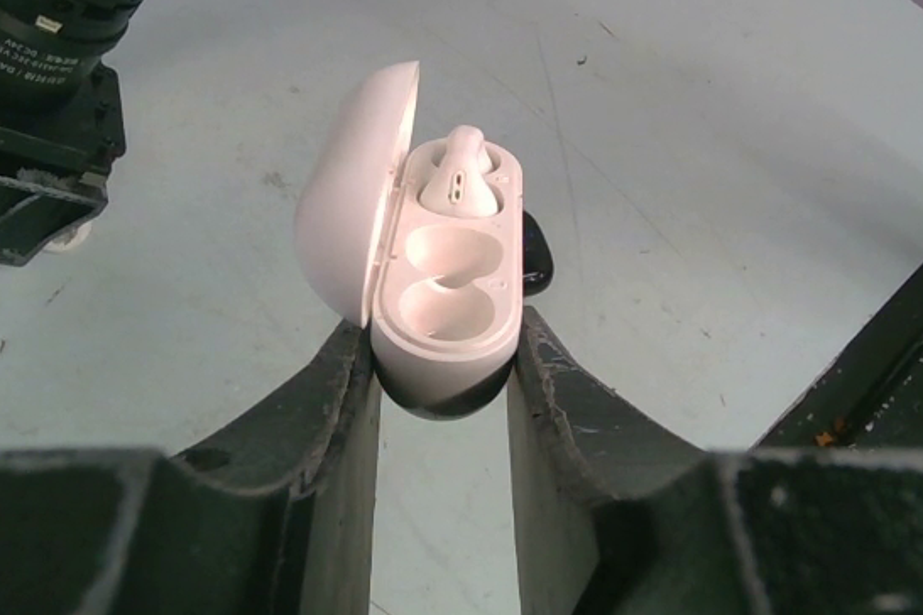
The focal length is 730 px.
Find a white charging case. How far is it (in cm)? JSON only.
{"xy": [415, 271], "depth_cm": 12.0}
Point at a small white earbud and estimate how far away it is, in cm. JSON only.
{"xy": [455, 195], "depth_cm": 13.2}
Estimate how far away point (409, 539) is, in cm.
31.0
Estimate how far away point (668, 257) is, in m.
0.430
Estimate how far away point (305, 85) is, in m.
0.447
